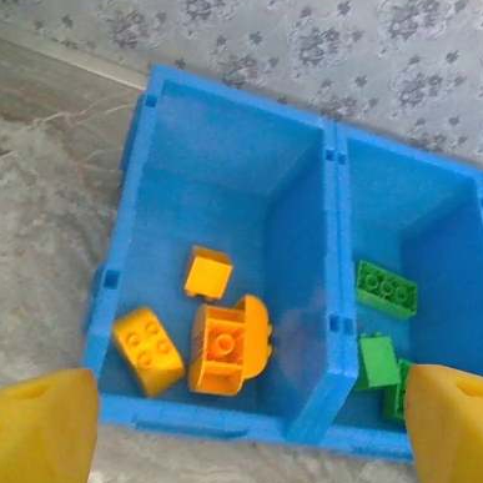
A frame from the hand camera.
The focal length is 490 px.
To get the yellow lego at (152, 356) out of the picture by the longest sideways route, do I slide it left or right? -> Right.
To move the view from the green lego at (393, 393) over to the yellow lego at (152, 356), should the camera pan right or left? -> Left.
If the items were listed from top to bottom as they appear in the image, would the small green plastic brick at (382, 290) come before the green lego at (393, 393)? -> Yes.
